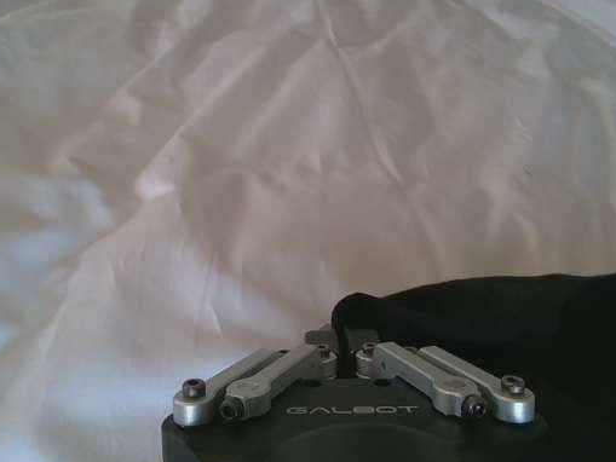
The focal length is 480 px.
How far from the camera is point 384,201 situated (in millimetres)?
349

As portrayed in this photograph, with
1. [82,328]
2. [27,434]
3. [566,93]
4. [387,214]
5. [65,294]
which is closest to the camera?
[27,434]

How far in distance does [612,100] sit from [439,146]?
1.184 ft

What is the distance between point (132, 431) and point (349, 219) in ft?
0.606

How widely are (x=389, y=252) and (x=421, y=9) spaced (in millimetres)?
660

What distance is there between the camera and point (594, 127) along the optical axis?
560mm

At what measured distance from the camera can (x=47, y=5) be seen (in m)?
0.488

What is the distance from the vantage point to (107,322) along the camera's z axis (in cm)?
22.3

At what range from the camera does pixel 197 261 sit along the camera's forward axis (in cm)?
25.7

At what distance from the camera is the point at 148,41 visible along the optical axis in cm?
49.2

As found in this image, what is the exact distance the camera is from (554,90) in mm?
621

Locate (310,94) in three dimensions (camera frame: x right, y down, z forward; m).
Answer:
(0.002, -0.130, 0.457)

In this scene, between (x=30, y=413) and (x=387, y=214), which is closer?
(x=30, y=413)

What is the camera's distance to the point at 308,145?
0.393 m

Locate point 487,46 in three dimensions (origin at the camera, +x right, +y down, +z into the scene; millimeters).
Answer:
(270, -278, 712)

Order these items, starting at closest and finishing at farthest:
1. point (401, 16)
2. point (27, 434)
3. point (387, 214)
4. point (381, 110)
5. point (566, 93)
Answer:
1. point (27, 434)
2. point (387, 214)
3. point (381, 110)
4. point (566, 93)
5. point (401, 16)

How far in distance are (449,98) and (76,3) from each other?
0.422 m

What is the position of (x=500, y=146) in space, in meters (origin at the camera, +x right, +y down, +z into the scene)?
(0.187, -0.082, 0.462)

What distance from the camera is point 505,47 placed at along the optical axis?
723mm

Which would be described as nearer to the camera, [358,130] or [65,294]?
[65,294]

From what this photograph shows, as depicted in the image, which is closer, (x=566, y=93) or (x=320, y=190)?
(x=320, y=190)

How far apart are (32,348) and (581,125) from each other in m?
0.590

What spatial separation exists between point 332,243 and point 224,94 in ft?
0.678
